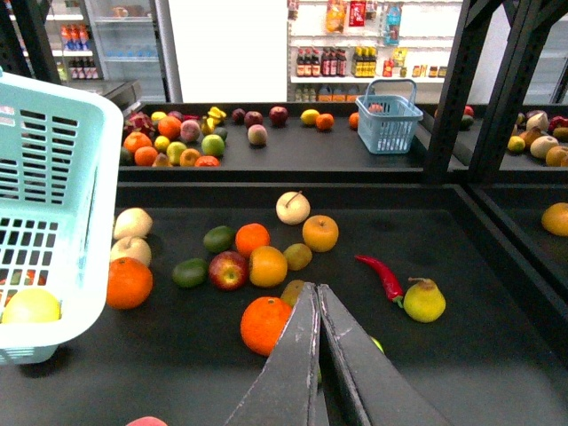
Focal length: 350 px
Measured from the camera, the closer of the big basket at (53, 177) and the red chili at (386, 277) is the big basket.
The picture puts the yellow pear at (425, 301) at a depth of 0.656 meters.
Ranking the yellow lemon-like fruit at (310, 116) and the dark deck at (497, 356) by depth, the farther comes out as the yellow lemon-like fruit.
